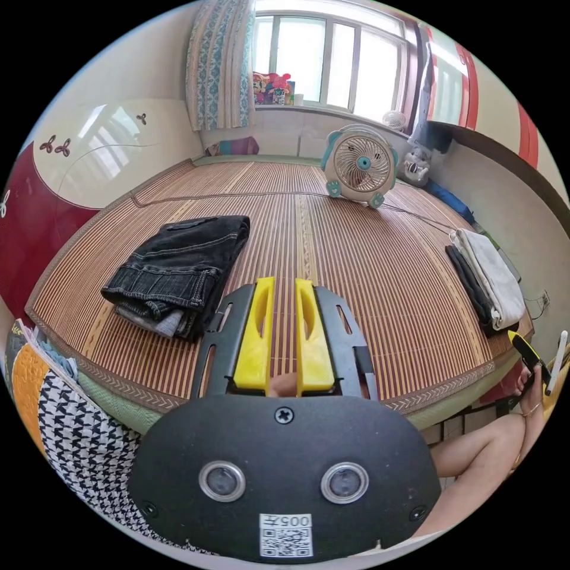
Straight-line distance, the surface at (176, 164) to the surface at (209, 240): one hundred fifty-seven centimetres.
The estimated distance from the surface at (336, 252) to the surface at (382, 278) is sixteen centimetres.
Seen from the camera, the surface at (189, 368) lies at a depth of twenty-eight centimetres.
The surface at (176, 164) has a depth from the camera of one hundred twelve centimetres.
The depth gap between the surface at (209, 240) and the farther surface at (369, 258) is ten centimetres.
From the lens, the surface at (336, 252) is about forty-nine centimetres away.
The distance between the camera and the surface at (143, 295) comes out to twenty-nine centimetres.
